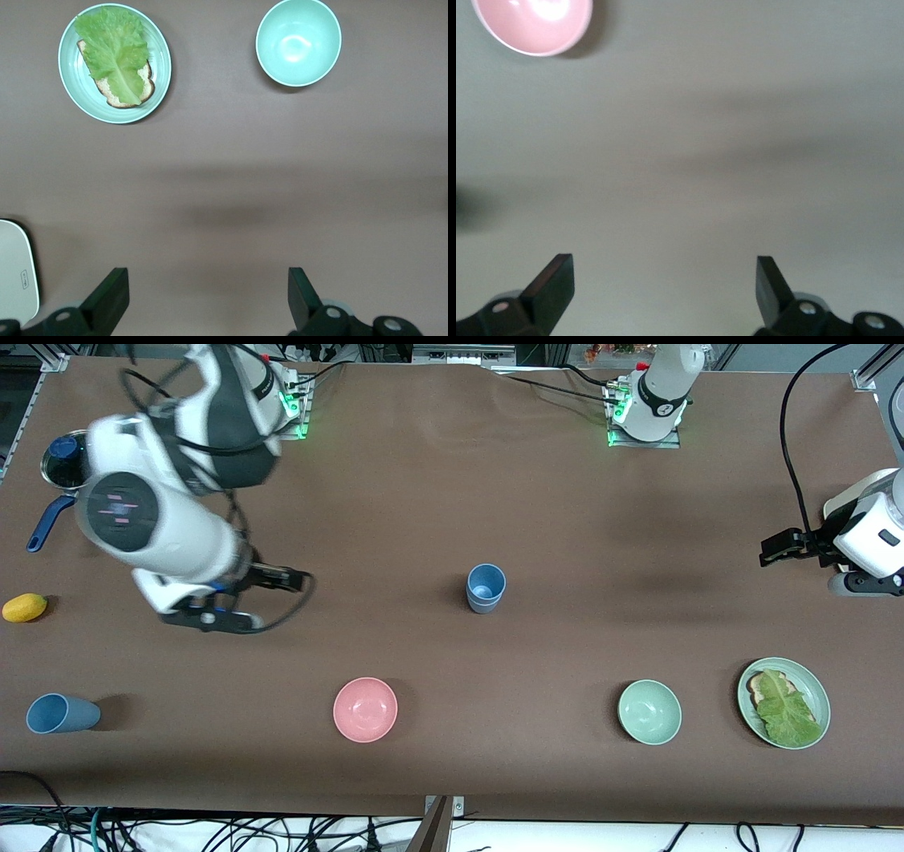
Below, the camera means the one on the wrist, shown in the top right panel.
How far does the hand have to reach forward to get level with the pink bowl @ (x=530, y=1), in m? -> 0.27 meters
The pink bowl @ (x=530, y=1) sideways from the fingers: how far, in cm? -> 19 centimeters to the left
